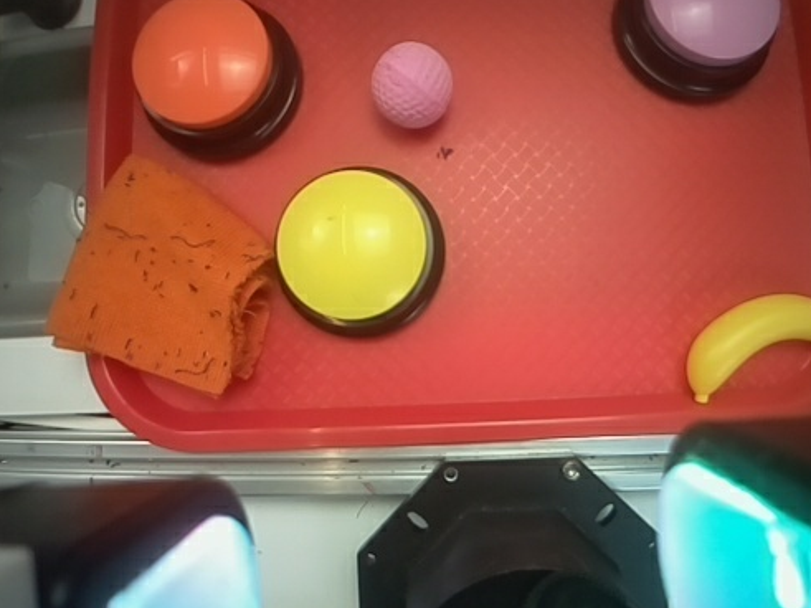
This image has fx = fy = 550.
Teleop here, how wide is the orange button seen at (x=213, y=61) so I can set the jaws? Report lengths in m.
=> Maybe 0.070 m.
I'd like the distance from the camera to the pink button seen at (x=709, y=7). Report lengths in m.
=> It's roughly 0.260 m from the lens.
What's the depth to the orange button seen at (x=213, y=61)? Report lengths in m.
=> Approximately 0.255 m.
